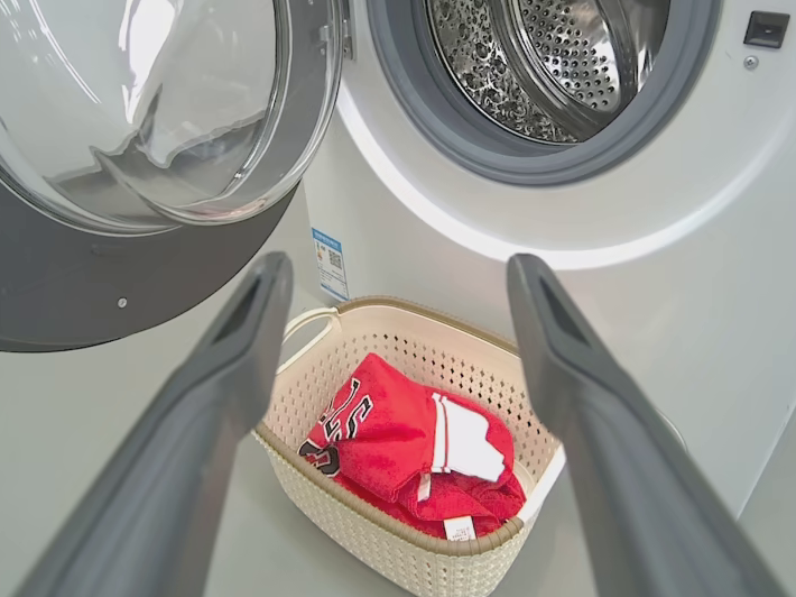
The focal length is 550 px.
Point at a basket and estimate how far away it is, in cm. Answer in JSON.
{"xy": [450, 356], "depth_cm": 57.7}
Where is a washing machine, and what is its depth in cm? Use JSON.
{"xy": [580, 33], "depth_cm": 62.7}
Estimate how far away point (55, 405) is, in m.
0.697
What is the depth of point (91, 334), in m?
0.362
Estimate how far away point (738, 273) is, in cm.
38.1
